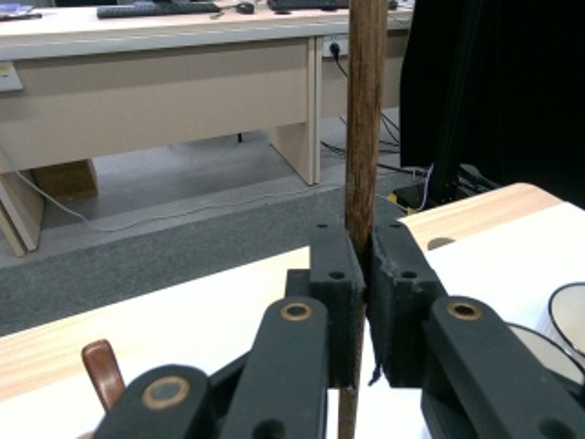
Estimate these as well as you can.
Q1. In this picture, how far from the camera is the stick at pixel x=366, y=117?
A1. The depth is 86 mm.

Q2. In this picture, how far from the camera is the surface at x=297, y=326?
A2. The depth is 67 mm.

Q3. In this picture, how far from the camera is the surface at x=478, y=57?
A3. The depth is 1366 mm.

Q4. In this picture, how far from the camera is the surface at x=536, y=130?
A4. The depth is 1305 mm.

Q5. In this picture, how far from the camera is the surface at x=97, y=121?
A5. The depth is 1412 mm.

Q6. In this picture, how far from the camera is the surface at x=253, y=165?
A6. The depth is 2126 mm.

